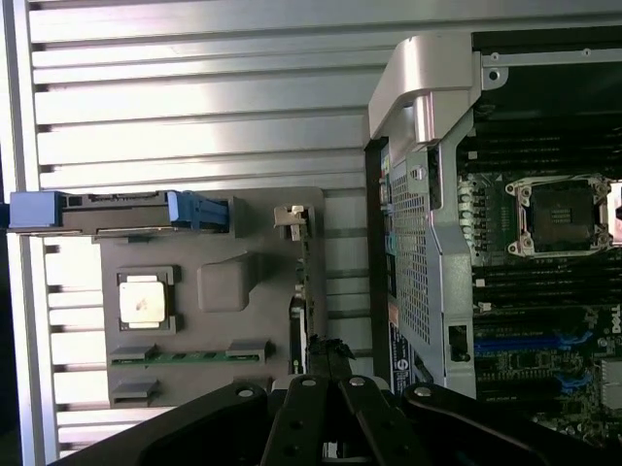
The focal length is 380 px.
**Looking at this photo, what's the depth of pixel (77, 181)? Answer in cm. Leave out the unit.**
38.0

**How far off is pixel (568, 65) from whoever took this picture? Answer in cm. Leave out the unit.**
21.0

**depth of pixel (64, 365)
Answer in cm. Leave out the unit.**
38.2

**Does pixel (250, 405) or pixel (121, 40) sit farther from the camera?**
pixel (121, 40)

**Pixel (32, 326) is how far from the camera? Answer in cm. Leave out the unit.**
37.9

**What is the true 3D distance from pixel (573, 275) to pixel (568, 65)? Answer in cm. Leave out the unit.**
21.9

**Checking: how far is pixel (250, 405) from pixel (64, 365)? Answer in cm. Leave out the unit.**
37.9

